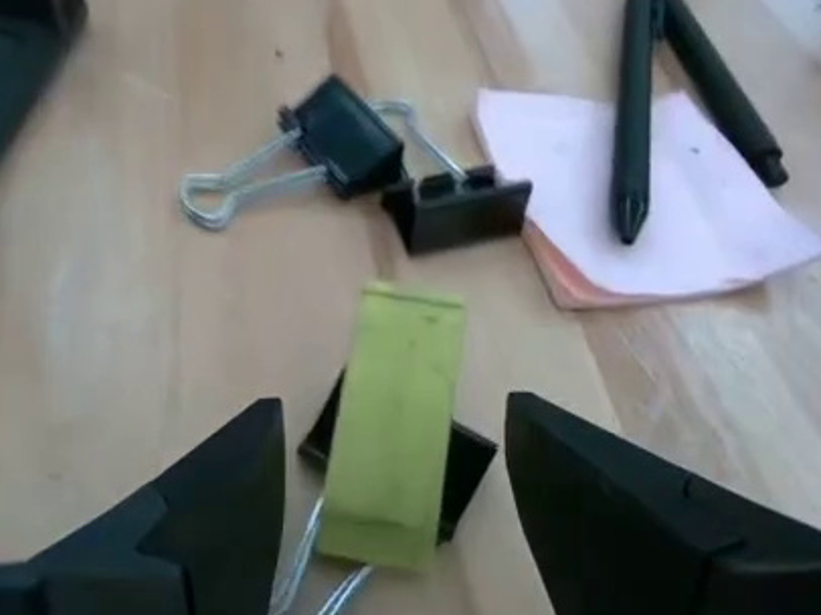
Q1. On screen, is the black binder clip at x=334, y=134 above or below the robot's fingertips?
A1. above

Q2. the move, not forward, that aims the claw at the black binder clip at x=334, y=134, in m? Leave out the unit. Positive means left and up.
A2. 0.009, 0.038

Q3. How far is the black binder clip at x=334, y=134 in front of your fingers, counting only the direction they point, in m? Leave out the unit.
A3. 0.076

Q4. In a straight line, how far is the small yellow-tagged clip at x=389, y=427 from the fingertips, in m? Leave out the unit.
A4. 0.002

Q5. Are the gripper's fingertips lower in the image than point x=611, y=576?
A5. no

